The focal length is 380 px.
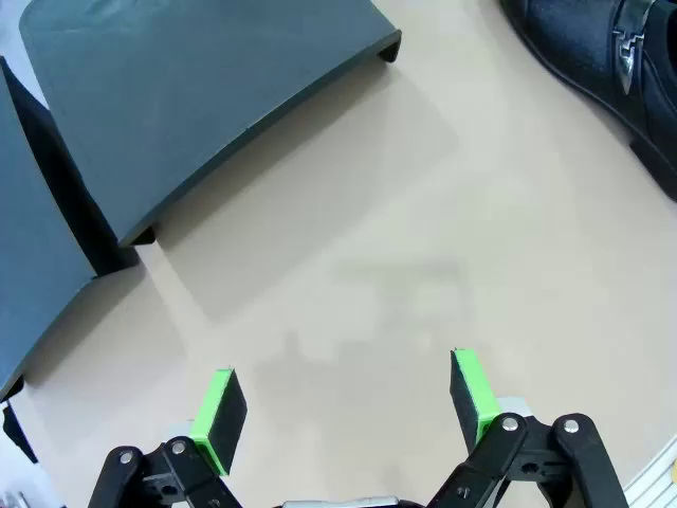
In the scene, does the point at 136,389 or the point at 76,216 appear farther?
the point at 136,389

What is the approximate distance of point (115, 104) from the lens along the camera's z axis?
0.203 m

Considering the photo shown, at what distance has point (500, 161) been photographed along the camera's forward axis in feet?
0.785

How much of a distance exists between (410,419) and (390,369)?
0.037m

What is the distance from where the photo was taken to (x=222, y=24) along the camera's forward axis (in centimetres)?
19.7

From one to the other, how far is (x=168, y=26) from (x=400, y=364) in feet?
0.870

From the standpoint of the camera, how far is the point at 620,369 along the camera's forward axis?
211 millimetres

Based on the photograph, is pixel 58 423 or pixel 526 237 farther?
pixel 58 423

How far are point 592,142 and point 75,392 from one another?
474mm

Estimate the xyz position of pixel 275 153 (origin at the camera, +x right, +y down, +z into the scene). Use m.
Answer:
(-0.046, -0.075, 0.265)

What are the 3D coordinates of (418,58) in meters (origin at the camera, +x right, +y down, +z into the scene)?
(0.058, -0.149, 0.255)

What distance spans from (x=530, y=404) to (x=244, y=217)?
23.4 cm

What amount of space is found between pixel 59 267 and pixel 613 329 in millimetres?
380

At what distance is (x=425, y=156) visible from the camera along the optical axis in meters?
0.248

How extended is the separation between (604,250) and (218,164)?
0.849ft

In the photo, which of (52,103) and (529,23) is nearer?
(52,103)

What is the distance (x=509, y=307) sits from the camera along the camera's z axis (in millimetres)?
230

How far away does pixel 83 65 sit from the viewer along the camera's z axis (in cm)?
20.0

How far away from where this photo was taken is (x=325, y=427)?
0.793 ft

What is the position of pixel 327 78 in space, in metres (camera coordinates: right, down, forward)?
(-0.007, -0.103, 0.203)

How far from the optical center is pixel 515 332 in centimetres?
22.8
